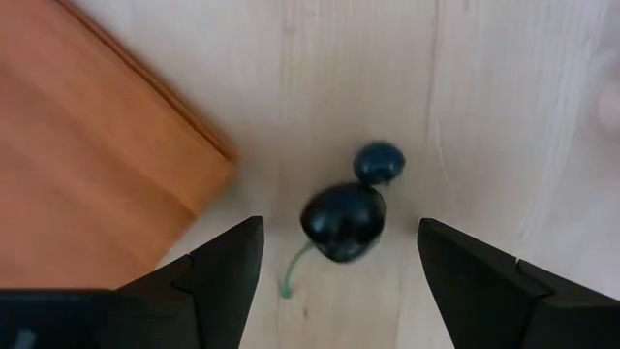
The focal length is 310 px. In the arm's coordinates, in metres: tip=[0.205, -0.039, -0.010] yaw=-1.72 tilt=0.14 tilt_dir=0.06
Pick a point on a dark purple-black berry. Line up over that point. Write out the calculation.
Dark purple-black berry: at (343, 222)
Spot straight below the gripper: (341, 232)
Gap right in the image ≈ 0.000 m
Gap up in the image ≈ 0.007 m
Image right, in the arm's axes = (cos(yaw), sin(yaw)) = (cos(-1.72), sin(-1.72)) = (-0.149, -0.989)
Image up, in the arm's axes = (-sin(yaw), cos(yaw)) = (0.989, -0.149)
Move = gap right · image right + gap up · image up = 0.000 · (-0.149, -0.989) + 0.007 · (0.989, -0.149) = (0.007, -0.001) m
New position = tip + move = (0.205, -0.039) + (0.007, -0.001) = (0.212, -0.040) m
Distance to move = √(0.007² + (-0.001)²) = 0.007 m
Lined up before the move (within 0.02 m)? 0.007 < 0.02, so yes
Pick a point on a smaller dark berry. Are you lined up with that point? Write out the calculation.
Smaller dark berry: at (379, 162)
Spot straight below the gripper: (341, 232)
Gap right in the image ≈ 0.011 m
Gap up in the image ≈ 0.026 m
Image right, in the arm's axes = (cos(yaw), sin(yaw)) = (cos(-1.72), sin(-1.72)) = (-0.149, -0.989)
Image up, in the arm's axes = (-sin(yaw), cos(yaw)) = (0.989, -0.149)
Move = gap right · image right + gap up · image up = 0.011 · (-0.149, -0.989) + 0.026 · (0.989, -0.149) = (0.024, -0.015) m
New position = tip + move = (0.205, -0.039) + (0.024, -0.015) = (0.229, -0.054) m
Distance to move = √(0.024² + (-0.015)²) = 0.028 m
Lined up (within 0.02 m)? 0.028 ≥ 0.02, so no
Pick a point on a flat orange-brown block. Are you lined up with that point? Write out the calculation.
Flat orange-brown block: at (87, 145)
Spot straight below the gripper: (341, 232)
Gap right in the image ≈ -0.085 m
Gap up in the image ≈ 0.031 m
Image right, in the arm's axes = (cos(yaw), sin(yaw)) = (cos(-1.72), sin(-1.72)) = (-0.149, -0.989)
Image up, in the arm's axes = (-sin(yaw), cos(yaw)) = (0.989, -0.149)
Move = gap right · image right + gap up · image up = -0.085 · (-0.149, -0.989) + 0.031 · (0.989, -0.149) = (0.043, 0.079) m
New position = tip + move = (0.205, -0.039) + (0.043, 0.079) = (0.248, 0.040) m
Distance to move = √(0.043² + 0.079²) = 0.090 m
Lined up (within 0.02 m)? 0.090 ≥ 0.02, so no
